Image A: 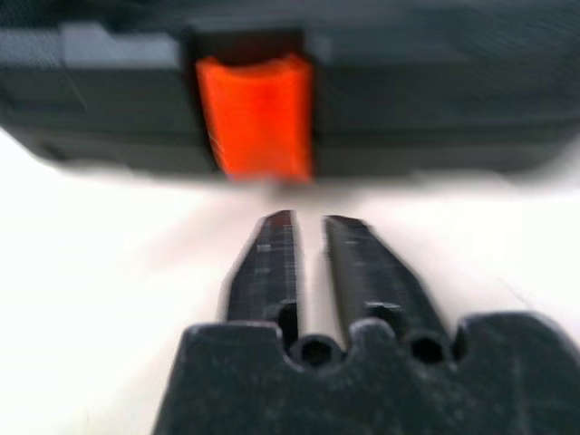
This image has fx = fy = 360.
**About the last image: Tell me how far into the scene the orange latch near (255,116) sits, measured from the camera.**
8.6 cm.

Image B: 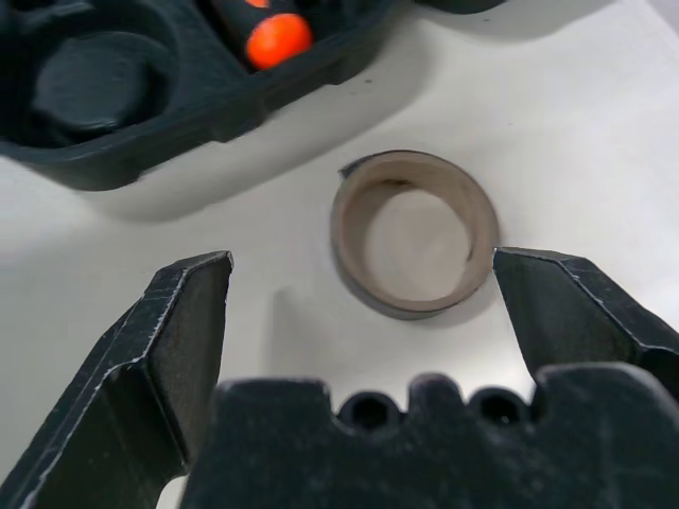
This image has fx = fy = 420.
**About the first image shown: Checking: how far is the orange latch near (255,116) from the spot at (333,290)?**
5.2 cm.

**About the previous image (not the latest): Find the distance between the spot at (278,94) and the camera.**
8.2 cm.

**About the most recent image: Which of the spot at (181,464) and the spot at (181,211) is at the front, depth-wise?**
The spot at (181,464).

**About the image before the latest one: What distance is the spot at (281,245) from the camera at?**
8.3 cm.

